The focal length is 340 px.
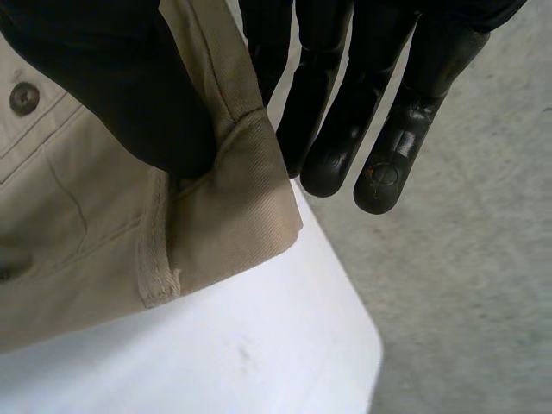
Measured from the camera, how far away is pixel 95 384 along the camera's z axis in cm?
27.7

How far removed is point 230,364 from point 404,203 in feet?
1.490

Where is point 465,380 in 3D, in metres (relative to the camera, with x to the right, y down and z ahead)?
(0.394, 0.362, 0.689)

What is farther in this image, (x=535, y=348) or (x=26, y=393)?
(x=535, y=348)

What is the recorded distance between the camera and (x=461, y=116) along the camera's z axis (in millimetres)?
592

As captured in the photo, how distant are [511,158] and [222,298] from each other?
1.736 ft

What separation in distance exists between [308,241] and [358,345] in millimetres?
221

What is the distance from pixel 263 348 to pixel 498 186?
0.486 m

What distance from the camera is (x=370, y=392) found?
0.610 m

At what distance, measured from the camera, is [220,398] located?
0.360 m

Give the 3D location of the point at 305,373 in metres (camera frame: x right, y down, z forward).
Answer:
(0.047, 0.244, 0.487)

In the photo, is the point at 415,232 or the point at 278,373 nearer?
the point at 278,373

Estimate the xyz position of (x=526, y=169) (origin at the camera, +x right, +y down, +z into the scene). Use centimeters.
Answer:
(42.7, -5.8, 56.6)

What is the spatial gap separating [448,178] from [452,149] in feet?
0.171

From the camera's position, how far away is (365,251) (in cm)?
72.7

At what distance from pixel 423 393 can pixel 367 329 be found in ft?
0.655

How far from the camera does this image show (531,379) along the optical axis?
0.633m

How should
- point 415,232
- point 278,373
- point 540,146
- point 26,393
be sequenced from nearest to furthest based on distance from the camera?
point 26,393
point 278,373
point 540,146
point 415,232

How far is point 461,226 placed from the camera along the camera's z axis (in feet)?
2.066

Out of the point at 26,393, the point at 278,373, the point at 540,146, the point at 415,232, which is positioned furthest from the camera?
the point at 415,232

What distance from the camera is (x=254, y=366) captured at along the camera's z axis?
1.372 ft

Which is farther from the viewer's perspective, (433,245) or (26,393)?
(433,245)

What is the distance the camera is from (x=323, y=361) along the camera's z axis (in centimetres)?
53.5
